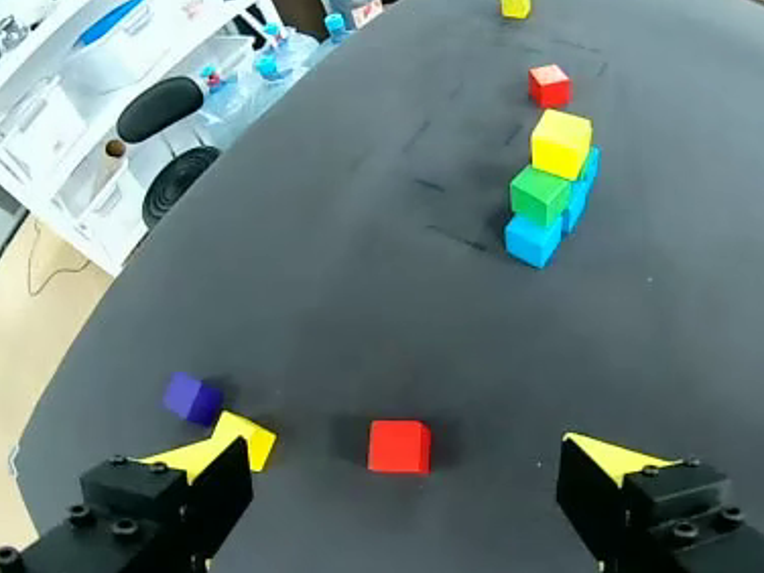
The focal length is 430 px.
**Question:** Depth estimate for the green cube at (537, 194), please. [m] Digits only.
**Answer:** 0.257

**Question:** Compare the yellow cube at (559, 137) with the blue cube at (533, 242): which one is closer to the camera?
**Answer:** yellow cube

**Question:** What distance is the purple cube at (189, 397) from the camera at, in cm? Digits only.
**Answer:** 27.9

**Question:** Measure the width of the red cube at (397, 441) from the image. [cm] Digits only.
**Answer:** 3.4

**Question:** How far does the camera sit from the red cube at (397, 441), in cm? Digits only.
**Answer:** 23.4

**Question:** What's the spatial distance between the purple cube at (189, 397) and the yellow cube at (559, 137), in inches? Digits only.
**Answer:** 12.1

